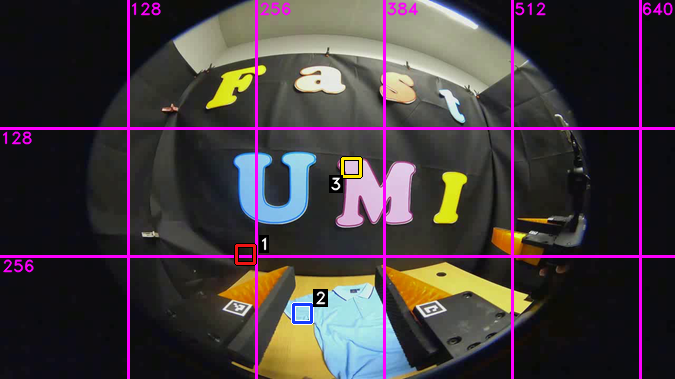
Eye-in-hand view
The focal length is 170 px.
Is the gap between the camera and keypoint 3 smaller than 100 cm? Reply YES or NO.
YES
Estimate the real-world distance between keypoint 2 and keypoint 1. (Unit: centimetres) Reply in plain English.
41.1 cm or so.
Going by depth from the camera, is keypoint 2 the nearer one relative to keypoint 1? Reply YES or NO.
YES
